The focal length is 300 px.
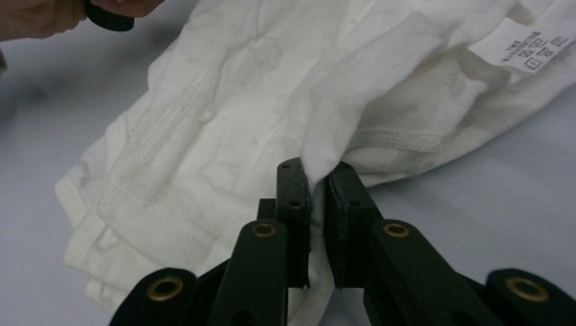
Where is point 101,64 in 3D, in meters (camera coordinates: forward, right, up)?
(0.194, -0.123, 0.065)

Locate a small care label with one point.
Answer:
[526, 45]

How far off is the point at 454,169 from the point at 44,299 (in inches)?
7.11

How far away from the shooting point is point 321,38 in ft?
0.390

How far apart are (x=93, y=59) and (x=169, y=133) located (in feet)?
0.475

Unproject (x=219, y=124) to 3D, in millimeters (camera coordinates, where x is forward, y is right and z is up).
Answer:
(107, -25, 14)

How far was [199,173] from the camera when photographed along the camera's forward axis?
0.097 metres

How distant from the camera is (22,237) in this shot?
0.144 meters

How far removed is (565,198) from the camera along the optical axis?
108 mm

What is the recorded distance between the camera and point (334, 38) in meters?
0.120

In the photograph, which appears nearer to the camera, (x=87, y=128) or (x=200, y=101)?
(x=200, y=101)

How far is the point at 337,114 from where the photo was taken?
8.4cm

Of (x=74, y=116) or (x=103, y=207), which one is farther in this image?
(x=74, y=116)

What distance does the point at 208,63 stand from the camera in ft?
0.374

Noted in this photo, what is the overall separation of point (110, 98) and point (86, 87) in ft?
0.081

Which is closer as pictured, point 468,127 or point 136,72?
point 468,127

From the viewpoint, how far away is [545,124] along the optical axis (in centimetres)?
12.1

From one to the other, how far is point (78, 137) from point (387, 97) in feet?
0.556
